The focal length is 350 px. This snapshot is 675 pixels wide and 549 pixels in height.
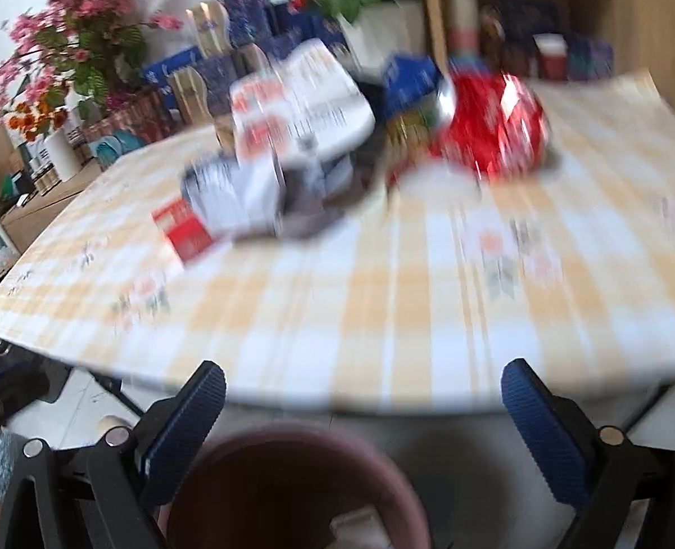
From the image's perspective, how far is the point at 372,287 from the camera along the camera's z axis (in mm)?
208

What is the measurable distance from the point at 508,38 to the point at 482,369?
84.4cm

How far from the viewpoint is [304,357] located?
0.592 ft

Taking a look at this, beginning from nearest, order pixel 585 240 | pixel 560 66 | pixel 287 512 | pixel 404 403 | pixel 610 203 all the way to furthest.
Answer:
pixel 404 403 → pixel 585 240 → pixel 610 203 → pixel 287 512 → pixel 560 66

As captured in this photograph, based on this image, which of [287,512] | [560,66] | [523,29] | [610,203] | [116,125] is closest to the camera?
[610,203]

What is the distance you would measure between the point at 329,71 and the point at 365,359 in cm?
24.2

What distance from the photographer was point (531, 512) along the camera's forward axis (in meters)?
0.420

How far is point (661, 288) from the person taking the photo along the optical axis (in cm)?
14.6

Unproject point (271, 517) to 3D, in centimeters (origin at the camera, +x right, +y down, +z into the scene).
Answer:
(-9.7, 33.0, 38.3)

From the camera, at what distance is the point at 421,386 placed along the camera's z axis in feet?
0.501

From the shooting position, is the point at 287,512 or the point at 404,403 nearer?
the point at 404,403

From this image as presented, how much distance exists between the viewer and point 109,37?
0.730m

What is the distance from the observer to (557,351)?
14.4 cm

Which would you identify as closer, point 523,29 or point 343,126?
point 343,126

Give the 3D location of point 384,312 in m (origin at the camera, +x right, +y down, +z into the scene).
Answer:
(0.026, 0.021, 0.191)

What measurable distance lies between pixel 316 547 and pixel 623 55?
3.423 feet

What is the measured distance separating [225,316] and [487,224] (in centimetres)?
19.0

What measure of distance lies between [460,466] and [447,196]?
0.502 meters

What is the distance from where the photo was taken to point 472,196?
0.256m

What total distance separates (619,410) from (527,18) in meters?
0.928

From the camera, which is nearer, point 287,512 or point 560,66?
point 287,512

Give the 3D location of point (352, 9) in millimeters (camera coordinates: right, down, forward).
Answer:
(14, -416, 429)

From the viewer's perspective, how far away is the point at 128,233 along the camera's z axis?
35.2 cm
